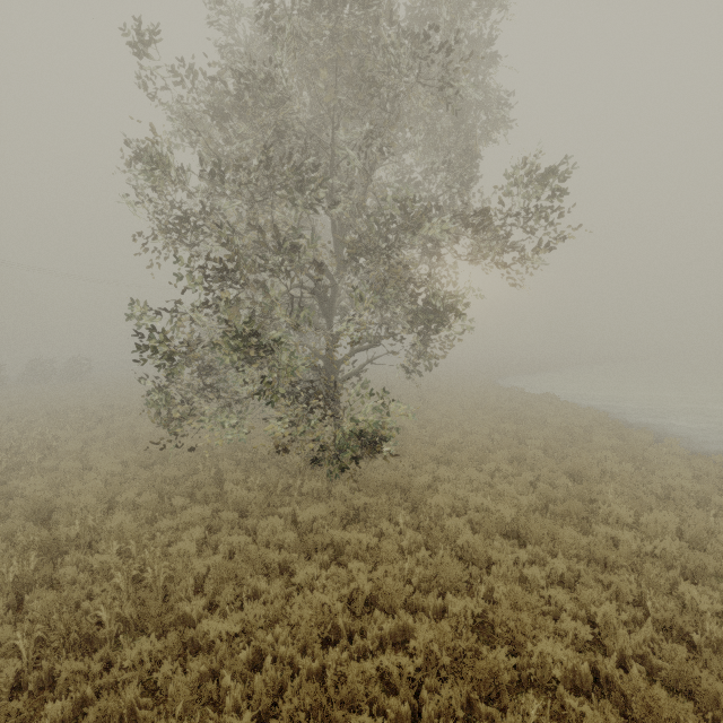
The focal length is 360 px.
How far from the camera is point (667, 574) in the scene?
6445 millimetres

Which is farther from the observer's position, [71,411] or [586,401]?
[586,401]

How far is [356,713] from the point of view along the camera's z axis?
422cm

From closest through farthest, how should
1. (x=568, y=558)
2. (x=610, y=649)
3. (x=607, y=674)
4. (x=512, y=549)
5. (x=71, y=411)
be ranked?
(x=607, y=674) → (x=610, y=649) → (x=568, y=558) → (x=512, y=549) → (x=71, y=411)

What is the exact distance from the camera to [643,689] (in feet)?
14.3

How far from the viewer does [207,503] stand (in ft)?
31.9

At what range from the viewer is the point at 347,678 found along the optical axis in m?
4.45

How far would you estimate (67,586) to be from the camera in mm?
6285

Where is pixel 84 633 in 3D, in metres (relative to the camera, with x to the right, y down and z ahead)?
(-3.80, 3.73, 4.96)

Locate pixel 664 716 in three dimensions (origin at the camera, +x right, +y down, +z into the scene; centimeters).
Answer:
(328, 384, 391)

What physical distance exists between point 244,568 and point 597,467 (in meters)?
10.8

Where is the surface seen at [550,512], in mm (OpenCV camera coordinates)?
(4772, 3804, 9117)

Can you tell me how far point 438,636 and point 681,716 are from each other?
2567 millimetres

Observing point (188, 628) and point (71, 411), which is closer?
point (188, 628)

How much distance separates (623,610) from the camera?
5.79m

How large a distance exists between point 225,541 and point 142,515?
2.42 m

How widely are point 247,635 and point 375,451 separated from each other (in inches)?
163

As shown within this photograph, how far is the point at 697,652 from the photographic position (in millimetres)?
5227

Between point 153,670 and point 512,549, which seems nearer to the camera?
point 153,670

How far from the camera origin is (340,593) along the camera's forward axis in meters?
6.03

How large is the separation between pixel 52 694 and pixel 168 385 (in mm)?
7191

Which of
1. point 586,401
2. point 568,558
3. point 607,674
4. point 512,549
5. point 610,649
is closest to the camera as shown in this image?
point 607,674

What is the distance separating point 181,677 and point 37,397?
99.8 ft
